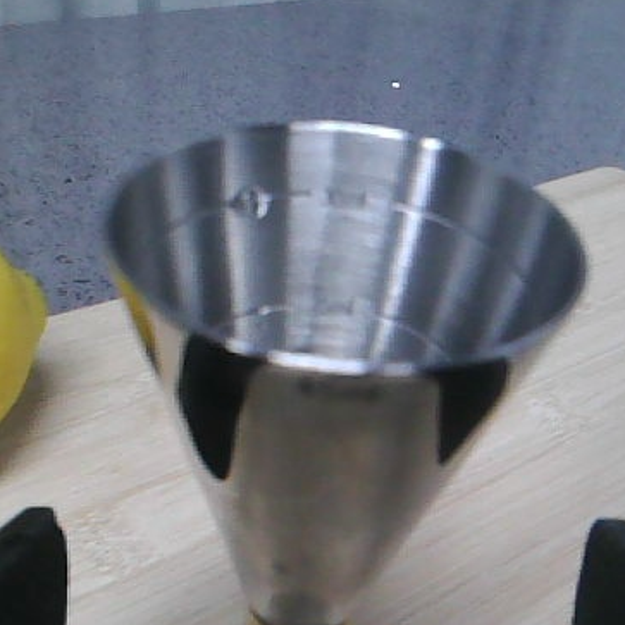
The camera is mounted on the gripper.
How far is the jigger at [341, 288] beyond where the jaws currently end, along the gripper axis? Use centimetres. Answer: 0.6 centimetres.
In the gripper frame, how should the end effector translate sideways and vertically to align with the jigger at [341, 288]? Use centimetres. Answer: 0.2 centimetres right, 3.9 centimetres up.
